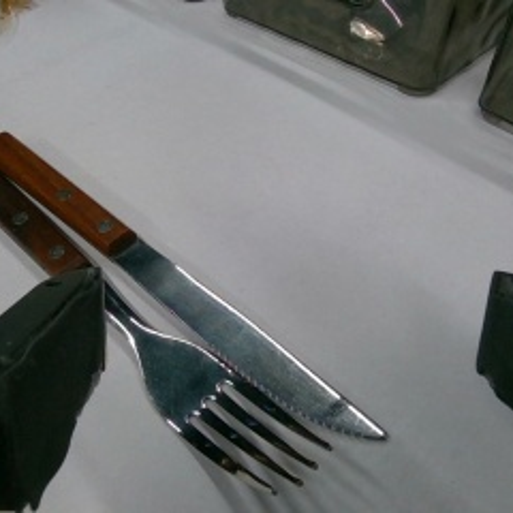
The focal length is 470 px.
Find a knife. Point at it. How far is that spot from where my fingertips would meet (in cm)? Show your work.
Where the fingertips would meet: at (282, 283), depth ≈ 11.2 cm
Knife: at (246, 347), depth ≈ 14.5 cm
Forward = object depth − fingertip depth = 14.5 − 11.2 = 3.3 cm
Right of the fingertips ≈ -0.8 cm
Down from the fingertips ≈ 2.2 cm
Straight-line distance = √(forward² + right² + down²) = √(3.3² + (-0.8)² + 2.2²) = 4.0 cm
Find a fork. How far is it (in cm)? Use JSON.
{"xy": [193, 385], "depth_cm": 13.9}
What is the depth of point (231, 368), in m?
0.141
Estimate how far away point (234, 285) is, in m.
0.161
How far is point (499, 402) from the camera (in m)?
0.128
